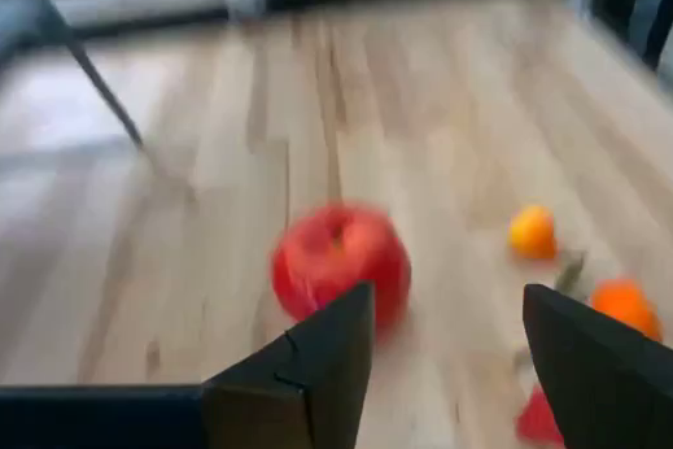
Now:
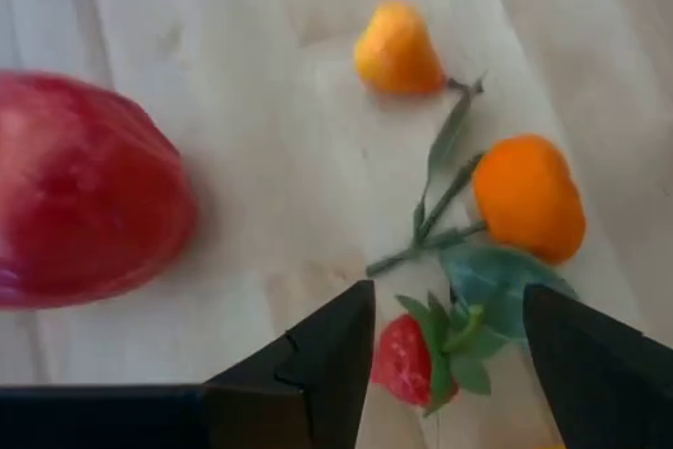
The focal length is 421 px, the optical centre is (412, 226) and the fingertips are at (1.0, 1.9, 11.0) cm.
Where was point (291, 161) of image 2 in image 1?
[461, 290]
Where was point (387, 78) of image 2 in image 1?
[531, 244]
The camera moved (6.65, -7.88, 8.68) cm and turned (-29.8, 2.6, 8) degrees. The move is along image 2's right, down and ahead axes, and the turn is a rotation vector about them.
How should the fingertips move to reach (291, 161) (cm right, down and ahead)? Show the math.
Match in image 1: (461, 290)
Lens distortion: small
Without the rotation = (461, 290) rotated by (29.8, -2.6, -8) degrees = (437, 57)
Shift in x = 437 - 291 = 146 px
Pixels from centre = 437 - 412 = 25 px
Depth = (focal length · move right - pixels from centre · move ahead) / shift = (421 · 6.65 - 25 · 8.68) / 146 = (2799.65 - 217) / 146 = 2582.65 / 146 = 17.7 cm
Right of the camera = (x - centre x) · depth / focal length = (291 - 412) · 17.7 / 421 = -5.1 cm
Down from the camera = (y - centre y) · depth / focal length = (161 - 226) · 17.7 / 421 = -2.7 cm
From the fingertips = (right, down, depth) - fingertips = (-5.1, -2.7, 17.7) - (1.0, 1.9, 11.0) = (-6.1, -4.6, 6.7) cm
Between the fingers? no
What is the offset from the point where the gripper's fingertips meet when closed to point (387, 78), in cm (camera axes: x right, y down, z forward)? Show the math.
Match in image 1: (531, 244)
Lens distortion: small
Without the rotation = (531, 244) rotated by (29.8, -2.6, -8) degrees = (510, -9)
Shift in x = 510 - 387 = 123 px
Pixels from centre = 510 - 412 = 98 px
Depth = (focal length · move right - pixels from centre · move ahead) / shift = (421 · 6.65 - 98 · 8.68) / 123 = (2799.65 - 850.64) / 123 = 1949.01 / 123 = 15.8 cm
Right of the camera = (x - centre x) · depth / focal length = (387 - 412) · 15.8 / 421 = -0.9 cm
Down from the camera = (y - centre y) · depth / focal length = (78 - 226) · 15.8 / 421 = -5.6 cm
From the fingertips = (right, down, depth) - fingertips = (-0.9, -5.6, 15.8) - (1.0, 1.9, 11.0) = (-1.9, -7.5, 4.8) cm
Between the fingers? no
